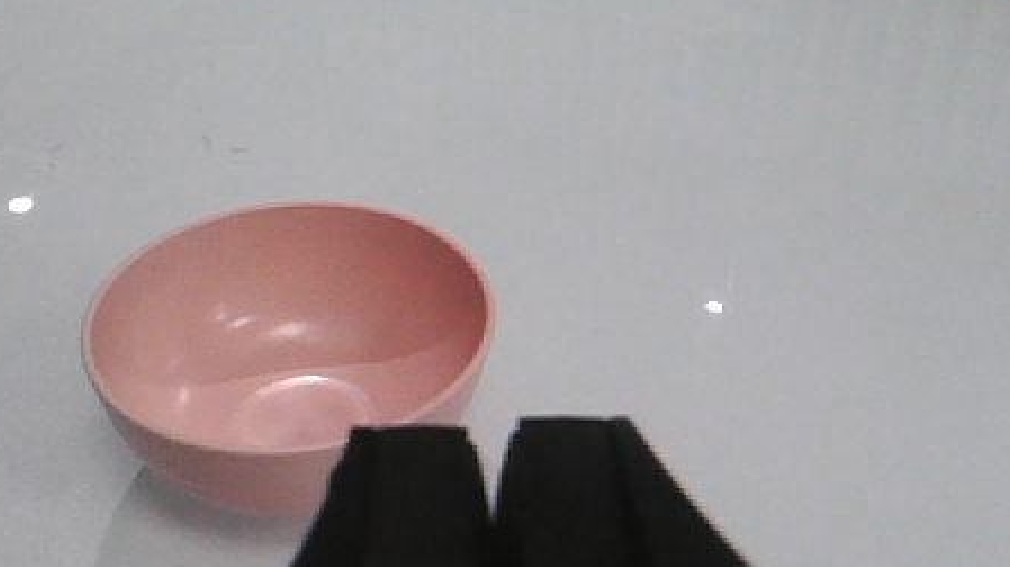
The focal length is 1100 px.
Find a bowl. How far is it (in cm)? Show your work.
Position in the image: (264, 331)
Opposite edges: (129, 440), (451, 242)
Apparent span = √((451 - 129)² + (440 - 242)²) = 378 px
True span ≈ 13.3 cm
Distance from the camera = focal length · true span / apparent span = 1100 · 13.3 / 378 = 38.7 cm
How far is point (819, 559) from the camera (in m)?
0.360
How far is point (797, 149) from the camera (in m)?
0.595
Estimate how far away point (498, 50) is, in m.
0.691
